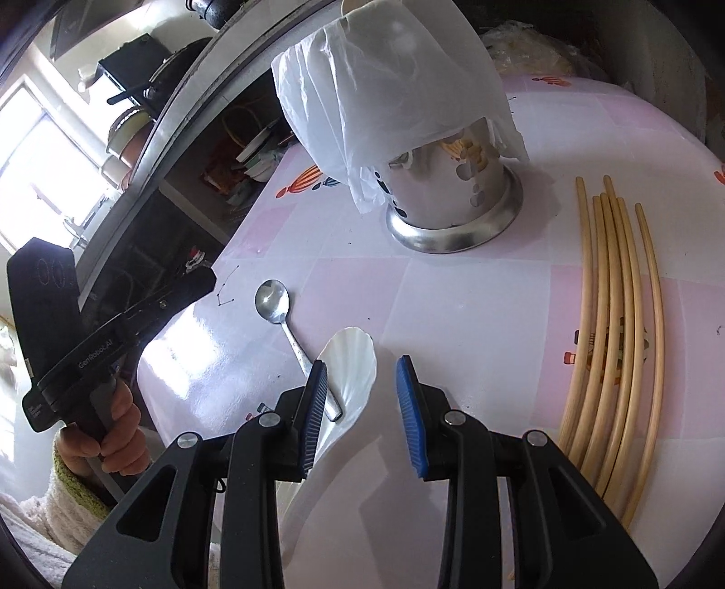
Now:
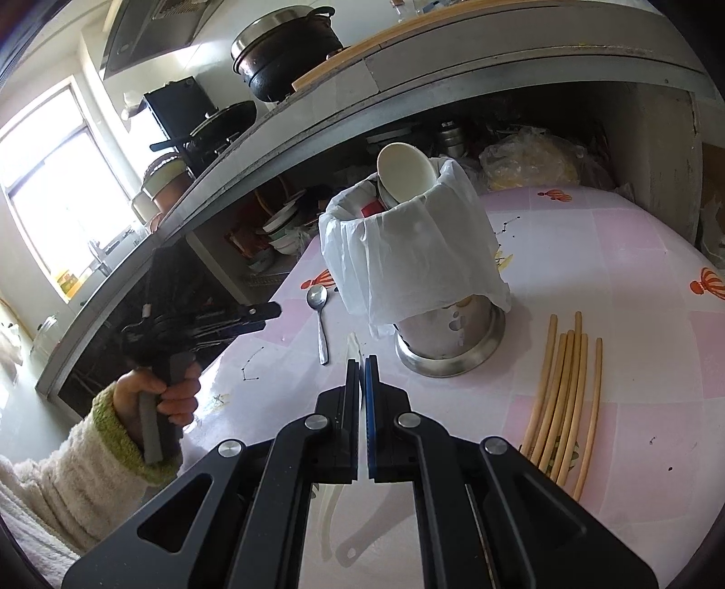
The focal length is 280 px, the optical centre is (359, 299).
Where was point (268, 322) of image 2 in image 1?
[242, 239]
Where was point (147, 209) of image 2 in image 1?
[117, 171]
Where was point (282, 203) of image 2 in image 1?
[254, 135]
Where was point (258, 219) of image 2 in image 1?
[232, 154]
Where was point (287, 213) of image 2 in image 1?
[259, 138]
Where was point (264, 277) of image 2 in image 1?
[244, 209]
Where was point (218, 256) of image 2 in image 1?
[194, 198]
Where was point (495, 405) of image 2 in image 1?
[531, 279]
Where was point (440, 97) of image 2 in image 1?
out of view
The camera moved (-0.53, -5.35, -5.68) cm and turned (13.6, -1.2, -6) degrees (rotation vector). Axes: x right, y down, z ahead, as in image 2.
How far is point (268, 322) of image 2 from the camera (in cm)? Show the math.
Same point in image 1: (242, 239)
Lens distortion: too large to triangulate
Depth ≈ 47.0 cm
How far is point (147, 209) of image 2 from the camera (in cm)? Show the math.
Same point in image 1: (117, 171)
Lens distortion: too large to triangulate
Depth ≈ 111.8 cm
